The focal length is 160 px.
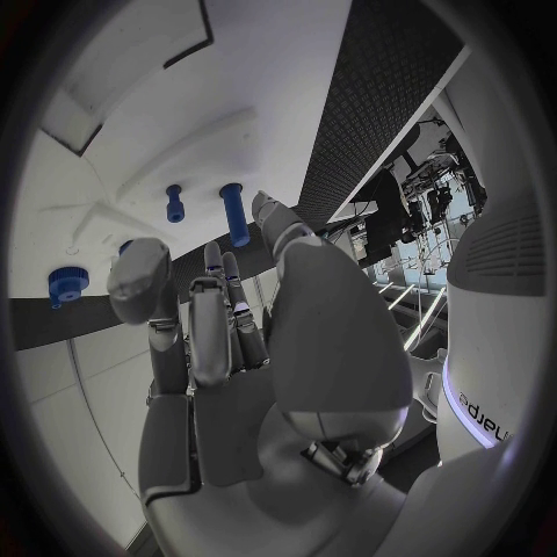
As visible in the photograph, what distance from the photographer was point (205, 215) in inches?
6.12

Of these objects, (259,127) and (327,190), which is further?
(327,190)

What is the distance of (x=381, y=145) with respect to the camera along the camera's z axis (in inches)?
5.72

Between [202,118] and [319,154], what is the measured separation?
0.121m

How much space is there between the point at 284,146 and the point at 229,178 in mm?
51

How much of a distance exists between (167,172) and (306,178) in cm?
15.4

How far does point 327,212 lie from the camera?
364 mm

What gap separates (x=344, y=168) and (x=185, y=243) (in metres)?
0.233

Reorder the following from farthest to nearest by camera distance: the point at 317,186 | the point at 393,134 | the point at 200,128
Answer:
the point at 317,186 → the point at 393,134 → the point at 200,128

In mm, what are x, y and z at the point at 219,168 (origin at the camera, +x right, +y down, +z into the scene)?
(-41, -65, 103)

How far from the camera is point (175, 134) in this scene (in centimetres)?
6.2

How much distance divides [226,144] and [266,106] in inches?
1.27

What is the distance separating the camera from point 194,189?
0.363ft

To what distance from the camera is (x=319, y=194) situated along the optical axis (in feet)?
0.784

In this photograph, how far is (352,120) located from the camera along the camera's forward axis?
10.2 cm

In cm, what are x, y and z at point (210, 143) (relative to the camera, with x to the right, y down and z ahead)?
(-4.0, -6.7, 7.9)

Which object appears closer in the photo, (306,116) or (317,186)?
(306,116)

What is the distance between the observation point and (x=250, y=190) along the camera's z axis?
149 millimetres

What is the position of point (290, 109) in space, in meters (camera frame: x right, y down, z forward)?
(0.011, -0.088, 0.080)

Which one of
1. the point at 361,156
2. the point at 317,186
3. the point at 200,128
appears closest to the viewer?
the point at 200,128

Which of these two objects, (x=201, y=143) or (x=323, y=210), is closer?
(x=201, y=143)

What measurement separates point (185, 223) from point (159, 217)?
3.3 centimetres

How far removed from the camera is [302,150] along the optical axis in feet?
0.406
